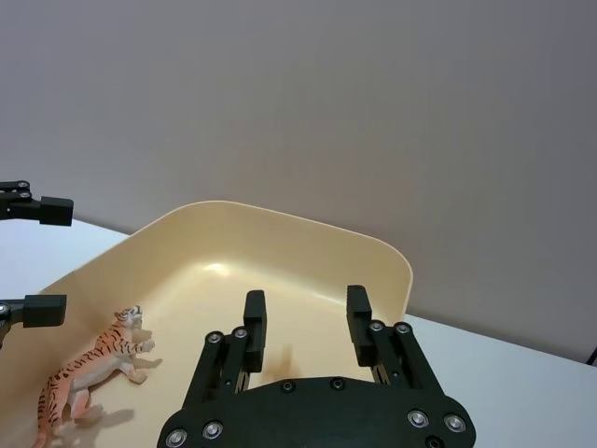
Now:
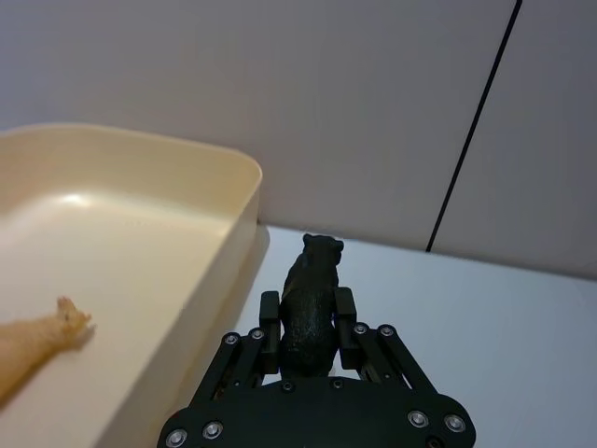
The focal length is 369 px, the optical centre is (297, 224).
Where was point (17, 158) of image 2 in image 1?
[175, 231]
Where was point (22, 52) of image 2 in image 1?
[191, 139]
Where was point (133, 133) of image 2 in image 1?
[278, 213]
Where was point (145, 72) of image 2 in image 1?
[297, 160]
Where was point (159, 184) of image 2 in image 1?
[295, 261]
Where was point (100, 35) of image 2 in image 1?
[262, 128]
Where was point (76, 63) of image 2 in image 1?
[235, 150]
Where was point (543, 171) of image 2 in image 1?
out of view
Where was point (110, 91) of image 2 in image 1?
[261, 175]
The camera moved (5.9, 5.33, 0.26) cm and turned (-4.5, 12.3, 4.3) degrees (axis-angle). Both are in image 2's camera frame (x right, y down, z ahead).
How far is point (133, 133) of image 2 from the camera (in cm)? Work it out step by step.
Match in image 1: (278, 213)
Lens distortion: small
Without the rotation = (278, 213) rotated by (4.5, -12.3, -4.3) degrees = (194, 187)
Disparity in x = 194 − 133 = 61 px
Pixels from centre = 194 − 297 = -103 px
Depth = (focal length × move right − pixels from centre × move ahead) ÷ disparity = (369 × 5.9 − (-103) × 0.26) ÷ 61 = (2177.1 − (-26.78)) ÷ 61 = 2203.88 ÷ 61 = 36.1 cm
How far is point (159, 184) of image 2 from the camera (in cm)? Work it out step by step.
Match in image 1: (295, 261)
Lens distortion: small
Without the rotation = (295, 261) rotated by (4.5, -12.3, -4.3) degrees = (216, 235)
Disparity in x = 216 − 159 = 57 px
Pixels from centre = 216 − 297 = -81 px
Depth = (focal length × move right − pixels from centre × move ahead) ÷ disparity = (369 × 5.9 − (-81) × 0.26) ÷ 57 = (2177.1 − (-21.06)) ÷ 57 = 2198.16 ÷ 57 = 38.6 cm
